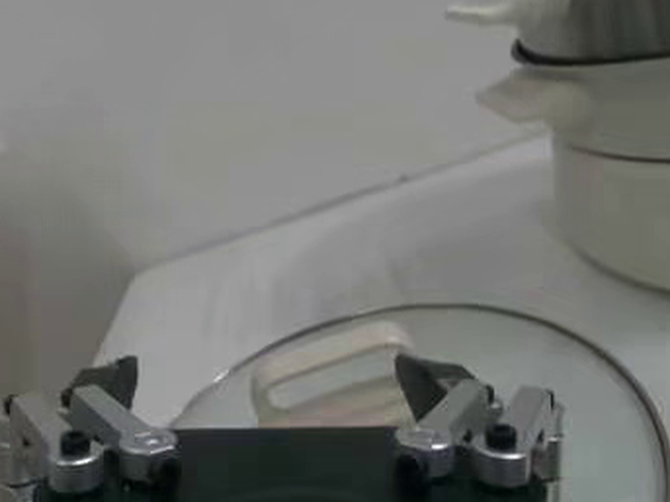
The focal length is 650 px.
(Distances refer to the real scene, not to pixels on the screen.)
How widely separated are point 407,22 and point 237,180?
24.5 cm

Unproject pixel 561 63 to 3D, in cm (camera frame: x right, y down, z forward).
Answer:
(12.4, -10.5, 37.9)

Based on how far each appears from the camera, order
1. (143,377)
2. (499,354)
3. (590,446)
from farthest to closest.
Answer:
(143,377) > (499,354) > (590,446)

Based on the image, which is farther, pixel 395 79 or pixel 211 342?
pixel 395 79

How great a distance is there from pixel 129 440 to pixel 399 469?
65 millimetres

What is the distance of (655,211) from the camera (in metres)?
0.38

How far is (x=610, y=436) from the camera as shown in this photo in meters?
0.32

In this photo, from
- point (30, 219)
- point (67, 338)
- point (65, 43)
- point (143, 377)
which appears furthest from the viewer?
point (67, 338)

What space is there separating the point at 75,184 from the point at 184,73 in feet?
0.59

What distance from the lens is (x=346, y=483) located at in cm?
15.2

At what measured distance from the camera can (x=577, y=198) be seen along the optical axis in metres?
0.44

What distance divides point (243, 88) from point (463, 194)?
0.25 m

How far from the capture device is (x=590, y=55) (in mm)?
364

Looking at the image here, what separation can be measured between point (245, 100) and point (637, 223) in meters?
0.42

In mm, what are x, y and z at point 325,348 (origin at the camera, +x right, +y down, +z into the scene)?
(-7, 50, 336)

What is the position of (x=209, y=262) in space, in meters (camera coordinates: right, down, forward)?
(-0.136, 0.012, 0.683)

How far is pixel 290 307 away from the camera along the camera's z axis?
53.4 cm

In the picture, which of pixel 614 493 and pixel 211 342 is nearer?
pixel 614 493

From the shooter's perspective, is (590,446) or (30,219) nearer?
(590,446)

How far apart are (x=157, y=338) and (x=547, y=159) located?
0.41m

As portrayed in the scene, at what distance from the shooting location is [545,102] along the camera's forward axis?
386 mm

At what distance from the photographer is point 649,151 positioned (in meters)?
0.37

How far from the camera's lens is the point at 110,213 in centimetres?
71.8
